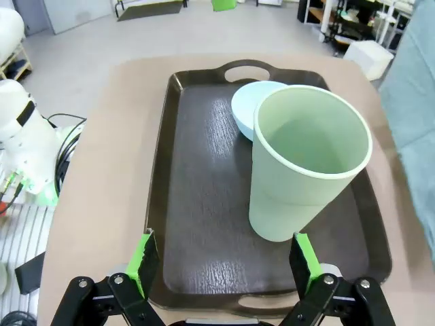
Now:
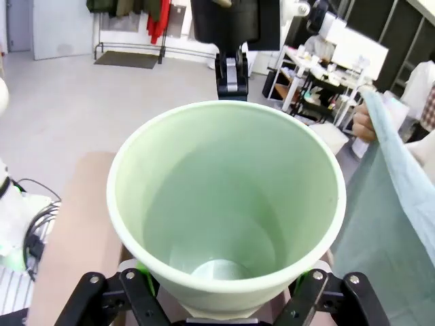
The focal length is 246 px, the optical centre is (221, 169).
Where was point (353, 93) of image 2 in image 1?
[390, 9]
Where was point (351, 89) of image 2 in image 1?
[387, 6]
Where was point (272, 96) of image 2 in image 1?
[308, 20]
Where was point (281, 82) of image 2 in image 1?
[314, 5]
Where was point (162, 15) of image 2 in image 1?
out of view
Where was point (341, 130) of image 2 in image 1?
[385, 48]
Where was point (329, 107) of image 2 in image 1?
[369, 24]
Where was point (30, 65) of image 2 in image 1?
[51, 40]
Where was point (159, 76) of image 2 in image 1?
[187, 17]
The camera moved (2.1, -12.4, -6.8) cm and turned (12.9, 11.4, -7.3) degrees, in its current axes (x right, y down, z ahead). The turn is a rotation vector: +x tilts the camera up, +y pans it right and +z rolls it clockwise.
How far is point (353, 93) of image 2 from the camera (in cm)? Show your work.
Same point in image 1: (390, 9)
Lens distortion: too large to triangulate
Depth by eye ≈ 243.0 cm
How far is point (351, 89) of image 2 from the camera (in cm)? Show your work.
Same point in image 1: (387, 6)
Lens distortion: too large to triangulate
Depth by eye ≈ 253.7 cm
